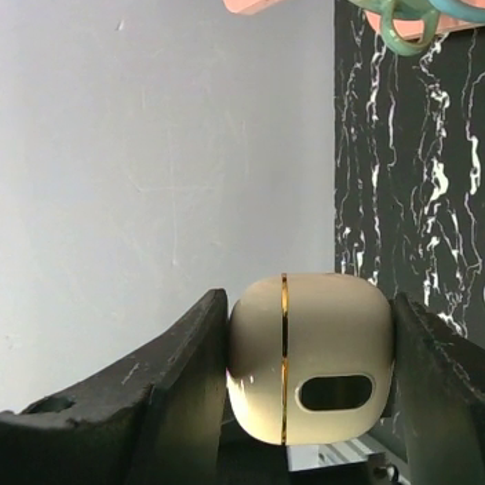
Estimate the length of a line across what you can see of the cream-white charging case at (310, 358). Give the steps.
Physical span ~ 4.6 cm
Edge pixels: (310, 274), (310, 442)
Apparent span = 442 - 274 = 168 px
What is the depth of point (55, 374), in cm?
66.9
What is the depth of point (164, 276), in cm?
71.1
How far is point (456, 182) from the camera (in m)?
0.509
